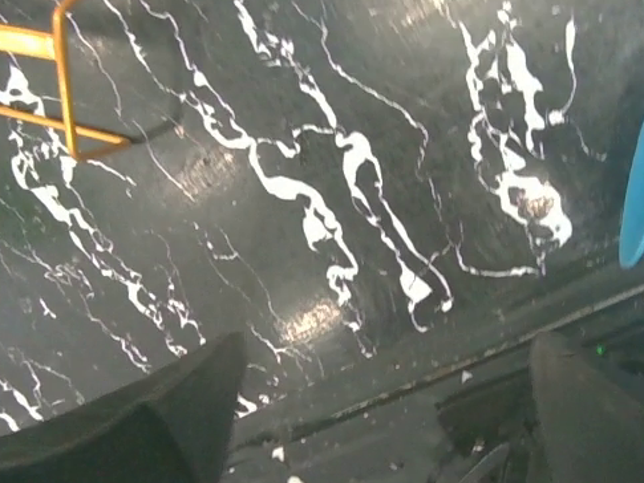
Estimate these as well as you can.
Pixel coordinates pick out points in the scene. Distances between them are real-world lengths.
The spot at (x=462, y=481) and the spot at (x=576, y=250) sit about 6 inches from each other.
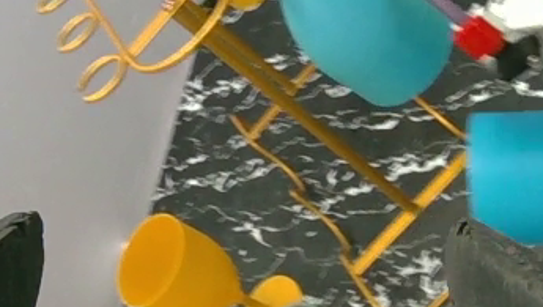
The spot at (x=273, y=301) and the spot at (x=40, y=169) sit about 13 inches from each other.
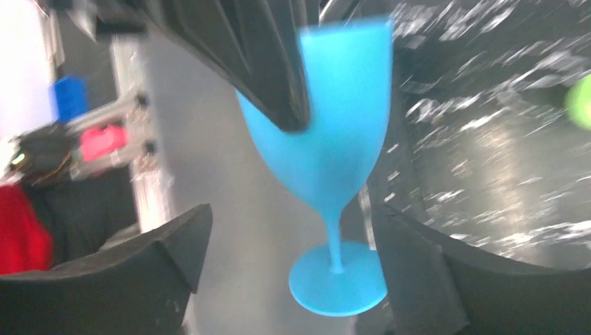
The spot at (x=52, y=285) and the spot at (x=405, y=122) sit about 19 inches from each other.
